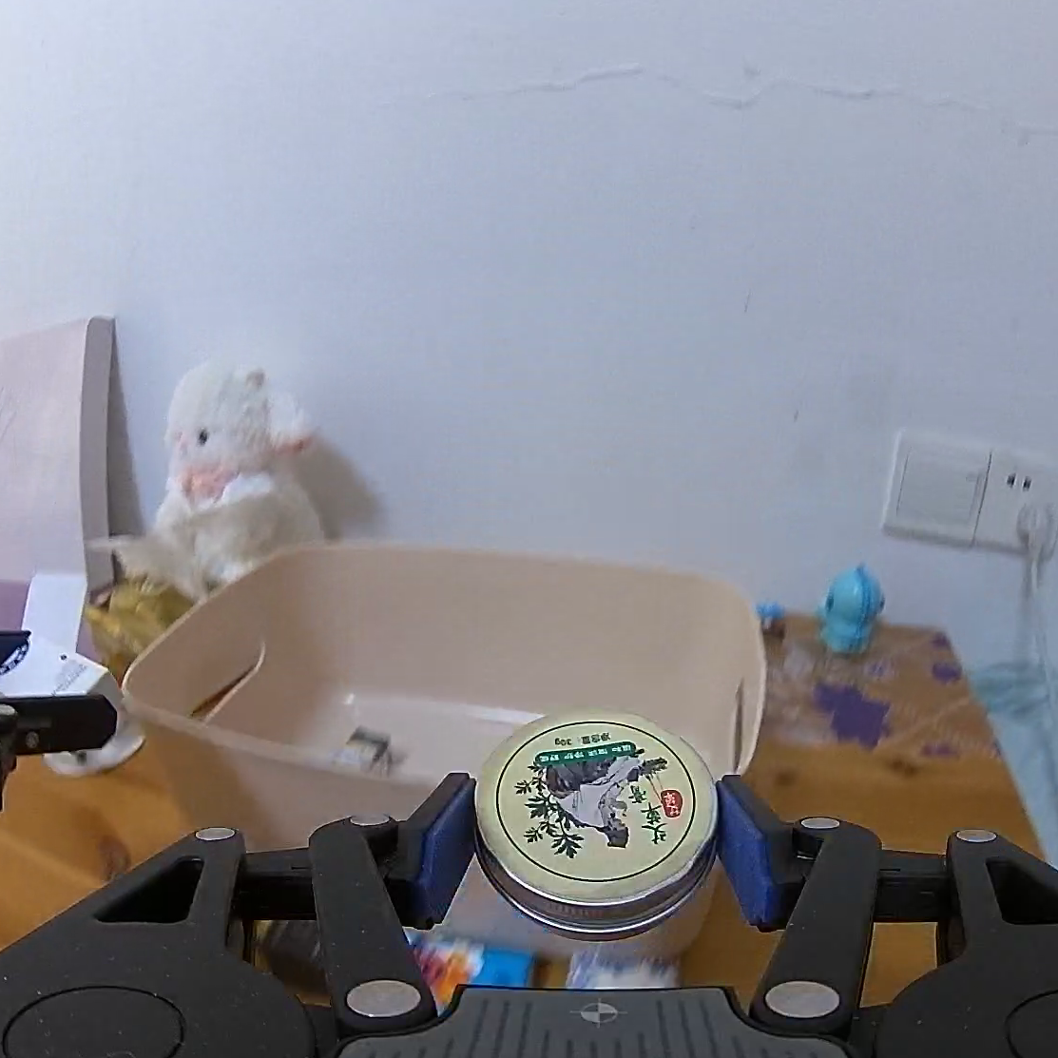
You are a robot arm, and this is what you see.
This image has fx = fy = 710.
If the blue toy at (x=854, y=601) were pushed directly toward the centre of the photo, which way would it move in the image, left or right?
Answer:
left
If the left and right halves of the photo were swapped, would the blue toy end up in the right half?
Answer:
no
